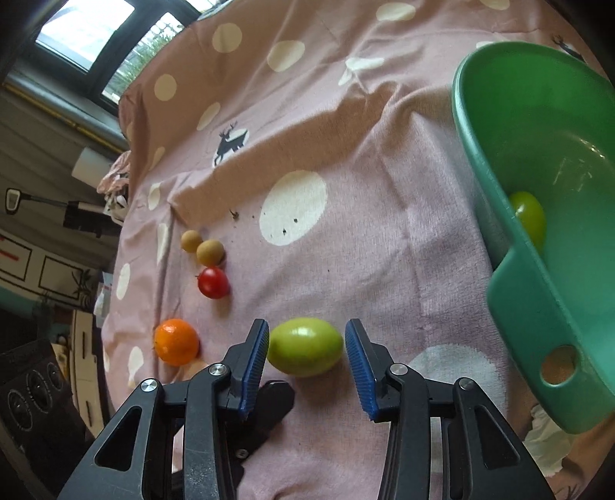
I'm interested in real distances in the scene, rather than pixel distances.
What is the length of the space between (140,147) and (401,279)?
2.148 feet

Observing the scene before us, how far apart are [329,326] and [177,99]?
1.838 ft

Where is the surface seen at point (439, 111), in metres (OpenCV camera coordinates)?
(0.091, -0.105, 0.119)

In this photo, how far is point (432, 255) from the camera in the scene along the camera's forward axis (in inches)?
4.17

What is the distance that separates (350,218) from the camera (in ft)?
0.53

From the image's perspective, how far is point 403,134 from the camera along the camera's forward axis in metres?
0.13

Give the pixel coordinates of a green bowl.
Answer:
(545, 269)

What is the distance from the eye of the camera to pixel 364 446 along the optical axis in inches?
4.11

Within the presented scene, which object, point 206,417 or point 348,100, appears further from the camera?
point 348,100

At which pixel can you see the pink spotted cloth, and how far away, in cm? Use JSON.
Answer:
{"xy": [384, 192], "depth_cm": 14.5}

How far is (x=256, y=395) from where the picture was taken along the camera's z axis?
77 millimetres

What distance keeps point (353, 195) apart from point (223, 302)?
142 millimetres

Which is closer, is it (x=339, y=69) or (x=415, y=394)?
(x=415, y=394)

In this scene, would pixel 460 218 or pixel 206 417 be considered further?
pixel 460 218

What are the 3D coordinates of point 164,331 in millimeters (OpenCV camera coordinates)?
(-126, 60, 177)

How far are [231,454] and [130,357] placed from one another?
0.33m

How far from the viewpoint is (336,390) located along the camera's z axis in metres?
0.13

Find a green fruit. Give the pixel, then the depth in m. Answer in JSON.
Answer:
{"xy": [305, 347], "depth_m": 0.117}

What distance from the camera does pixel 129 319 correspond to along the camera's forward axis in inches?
11.64

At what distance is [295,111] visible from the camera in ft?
0.77
